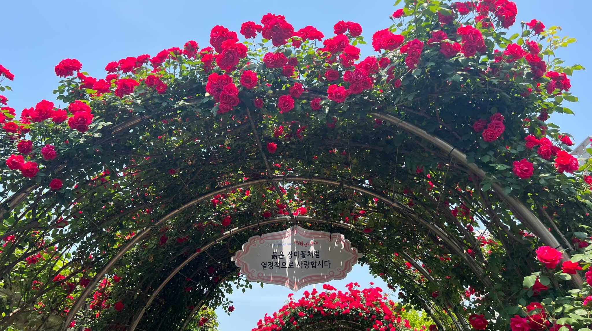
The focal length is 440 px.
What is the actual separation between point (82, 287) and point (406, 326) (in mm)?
5545

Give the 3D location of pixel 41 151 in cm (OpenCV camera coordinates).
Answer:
(-148, -8, 254)

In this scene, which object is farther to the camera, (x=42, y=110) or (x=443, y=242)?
(x=443, y=242)

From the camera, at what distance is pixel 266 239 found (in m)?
3.93

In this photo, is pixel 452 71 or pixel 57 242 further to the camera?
pixel 57 242

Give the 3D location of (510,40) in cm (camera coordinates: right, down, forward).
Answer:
(122, -71, 248)

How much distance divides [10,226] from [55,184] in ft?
2.05

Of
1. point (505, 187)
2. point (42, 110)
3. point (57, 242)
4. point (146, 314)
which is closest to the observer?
point (505, 187)

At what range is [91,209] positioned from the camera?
3279 millimetres

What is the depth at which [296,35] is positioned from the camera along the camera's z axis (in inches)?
105

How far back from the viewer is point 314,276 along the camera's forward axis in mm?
3777

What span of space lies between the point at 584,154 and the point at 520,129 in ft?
19.6

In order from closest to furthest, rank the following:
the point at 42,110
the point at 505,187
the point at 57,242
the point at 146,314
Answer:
1. the point at 505,187
2. the point at 42,110
3. the point at 57,242
4. the point at 146,314

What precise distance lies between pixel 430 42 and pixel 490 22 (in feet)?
1.33

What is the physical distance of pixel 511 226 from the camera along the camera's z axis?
2.39 metres

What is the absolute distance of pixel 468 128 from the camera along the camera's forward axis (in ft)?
8.13

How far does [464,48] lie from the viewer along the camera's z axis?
89.8 inches

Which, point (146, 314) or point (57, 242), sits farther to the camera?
point (146, 314)

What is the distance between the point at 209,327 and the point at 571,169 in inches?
231

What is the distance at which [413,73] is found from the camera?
2268 mm

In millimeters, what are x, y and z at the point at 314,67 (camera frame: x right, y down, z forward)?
(116, -608, 2709)

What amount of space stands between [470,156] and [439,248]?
146cm

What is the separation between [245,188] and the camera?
175 inches
